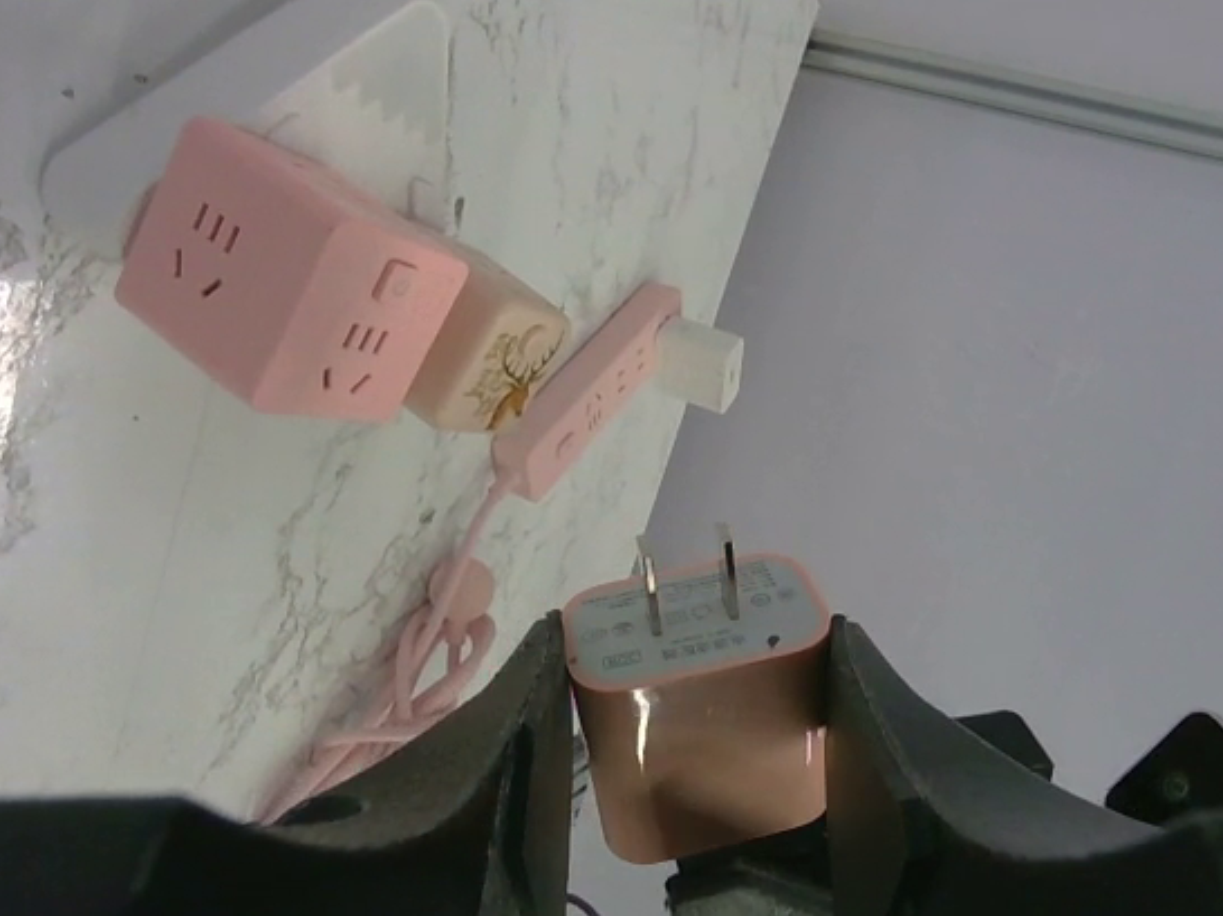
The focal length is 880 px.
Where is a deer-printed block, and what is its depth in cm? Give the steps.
Position in the image: (496, 352)
Edge pixels: (467, 431), (519, 281)
Apparent size = √((519 - 467)² + (431 - 281)²) = 159 px
Physical size ≈ 6.0 cm
Depth = focal length × physical size / apparent size = 880 × 6.0 / 159 = 33.2 cm
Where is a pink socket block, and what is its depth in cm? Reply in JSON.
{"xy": [307, 296], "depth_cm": 22.5}
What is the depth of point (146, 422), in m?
0.302
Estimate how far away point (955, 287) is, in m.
0.816
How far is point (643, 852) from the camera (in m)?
0.148
